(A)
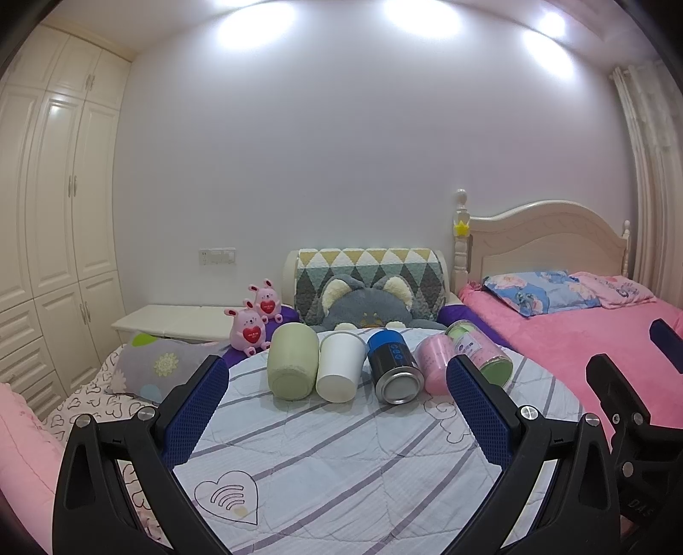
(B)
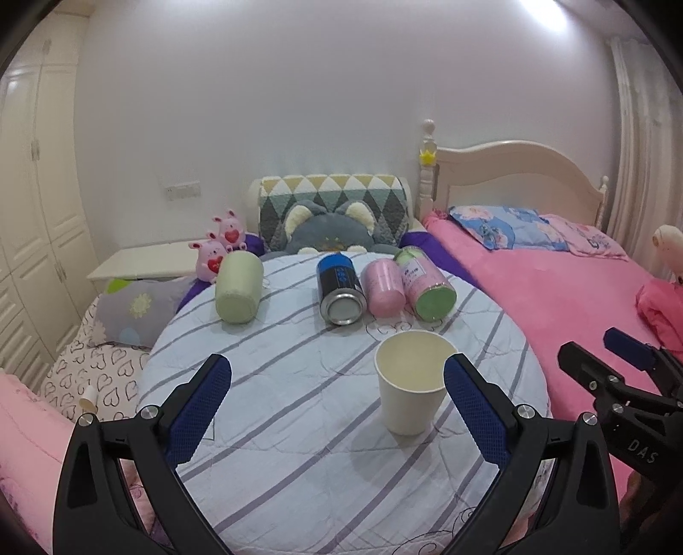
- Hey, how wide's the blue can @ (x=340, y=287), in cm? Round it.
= 6
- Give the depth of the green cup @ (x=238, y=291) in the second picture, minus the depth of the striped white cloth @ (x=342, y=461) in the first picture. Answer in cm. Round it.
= 12
